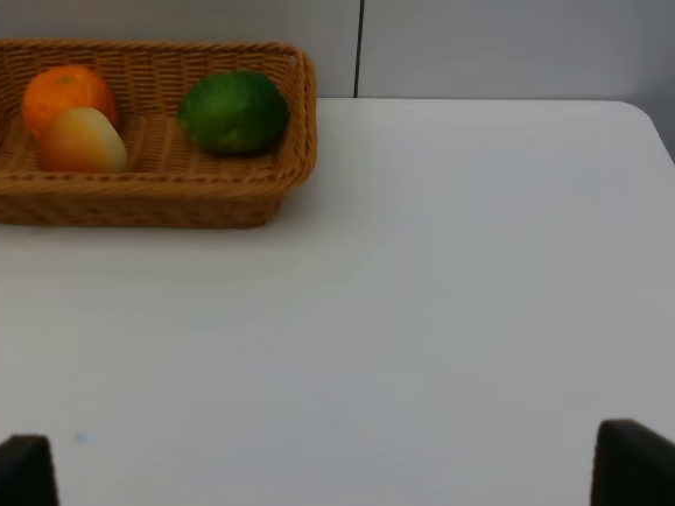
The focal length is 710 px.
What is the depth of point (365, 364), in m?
0.461
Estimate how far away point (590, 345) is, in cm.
47.4
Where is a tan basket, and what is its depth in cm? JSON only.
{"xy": [178, 185], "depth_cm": 48.3}
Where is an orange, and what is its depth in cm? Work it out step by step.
Pixel: (64, 88)
Edges: (22, 105), (111, 93)
Apparent size = sqrt((111 - 22)**2 + (105 - 93)**2) = 90 px
Physical size ~ 6.8 cm
Distance from the camera = focal length * physical size / apparent size = 710 * 6.8 / 90 = 53.6 cm
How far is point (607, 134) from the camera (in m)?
0.632
